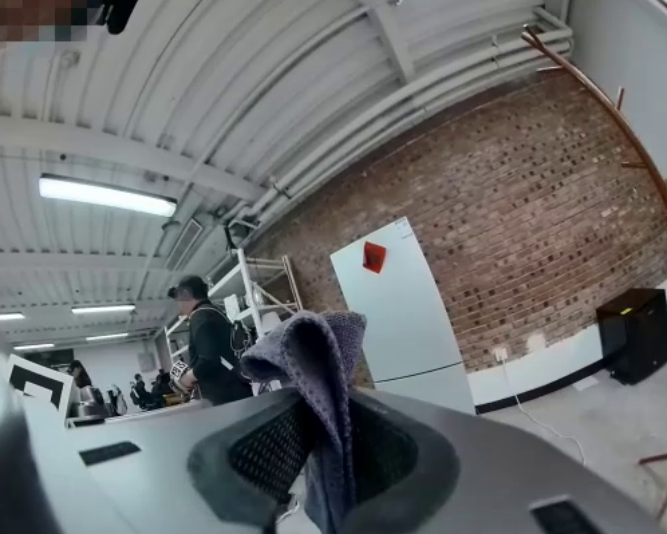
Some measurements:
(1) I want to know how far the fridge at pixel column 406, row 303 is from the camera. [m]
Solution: 1.05 meters
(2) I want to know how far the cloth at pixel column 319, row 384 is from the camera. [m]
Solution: 0.07 meters
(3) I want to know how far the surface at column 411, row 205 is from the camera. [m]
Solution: 1.67 meters
